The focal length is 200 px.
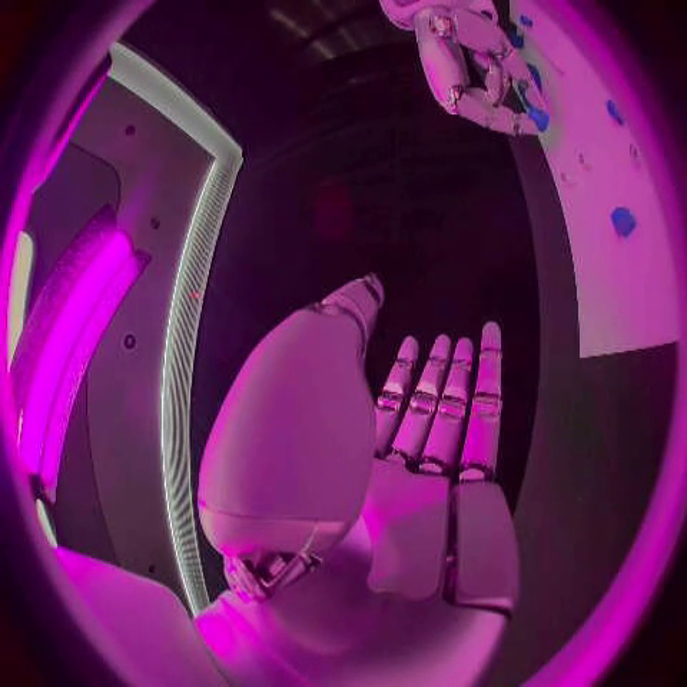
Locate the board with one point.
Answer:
(617, 143)

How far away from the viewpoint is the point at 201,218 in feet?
3.358

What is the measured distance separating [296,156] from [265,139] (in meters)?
0.607

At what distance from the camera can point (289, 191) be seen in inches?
36.17

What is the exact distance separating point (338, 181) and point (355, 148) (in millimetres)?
200

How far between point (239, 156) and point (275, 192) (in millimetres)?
765

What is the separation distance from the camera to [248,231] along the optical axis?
0.998 metres

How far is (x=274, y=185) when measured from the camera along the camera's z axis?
3.236 ft

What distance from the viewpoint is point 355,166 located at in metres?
0.779

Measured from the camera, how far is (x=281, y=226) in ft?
2.919

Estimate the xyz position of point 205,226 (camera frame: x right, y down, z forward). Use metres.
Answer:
(-0.995, -0.655, 1.054)

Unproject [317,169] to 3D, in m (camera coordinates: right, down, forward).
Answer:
(-0.160, -0.741, 0.872)

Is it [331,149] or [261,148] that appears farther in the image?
[261,148]

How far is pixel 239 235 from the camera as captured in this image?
1027 millimetres

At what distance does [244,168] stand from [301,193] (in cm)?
87.9

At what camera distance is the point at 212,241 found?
1.085m
